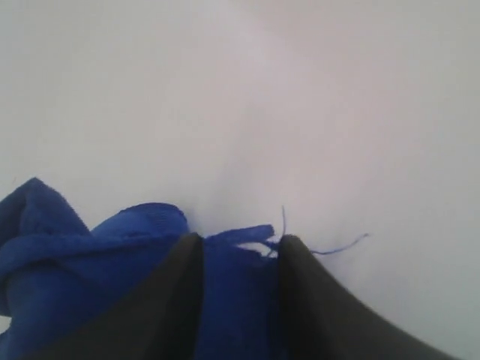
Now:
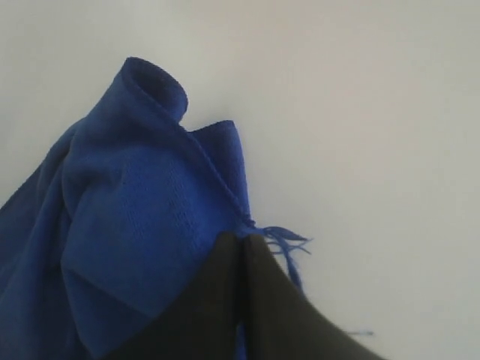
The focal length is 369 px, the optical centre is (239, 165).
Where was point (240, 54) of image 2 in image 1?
[301, 102]
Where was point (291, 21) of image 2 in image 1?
[384, 42]
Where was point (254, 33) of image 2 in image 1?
[324, 68]
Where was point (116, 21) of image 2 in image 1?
[157, 70]
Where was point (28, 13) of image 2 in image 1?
[80, 69]
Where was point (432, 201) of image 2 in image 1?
out of view
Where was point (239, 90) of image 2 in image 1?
[298, 159]
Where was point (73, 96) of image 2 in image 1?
[106, 165]
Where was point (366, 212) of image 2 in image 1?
out of view
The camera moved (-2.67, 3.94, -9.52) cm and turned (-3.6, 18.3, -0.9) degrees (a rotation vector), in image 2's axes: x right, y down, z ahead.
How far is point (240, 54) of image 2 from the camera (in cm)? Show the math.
Match in image 1: (301, 102)
Lens distortion: small
With the camera's turn undone = (301, 102) rotated by (3.6, -18.3, 0.9) degrees = (183, 78)
Parallax in x = 183 - 240 = -57 px
Pixels from centre = 183 - 239 = -56 px
Depth = (focal length * move right - pixels from centre * move ahead) / parallax = (369 * (-2.67) - (-56) * (-9.52)) / (-57) = (-985.23 - 533.12) / (-57) = -1518.35 / (-57) = 26.6 cm
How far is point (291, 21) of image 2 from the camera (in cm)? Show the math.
Match in image 1: (384, 42)
Lens distortion: small
With the camera's turn undone = (384, 42) rotated by (3.6, -18.3, 0.9) degrees = (263, 26)
Parallax in x = 263 - 291 = -28 px
Pixels from centre = 263 - 239 = 24 px
Depth = (focal length * move right - pixels from centre * move ahead) / parallax = (369 * (-2.67) - 24 * (-9.52)) / (-28) = (-985.23 - (-228.48)) / (-28) = -756.75 / (-28) = 27.0 cm
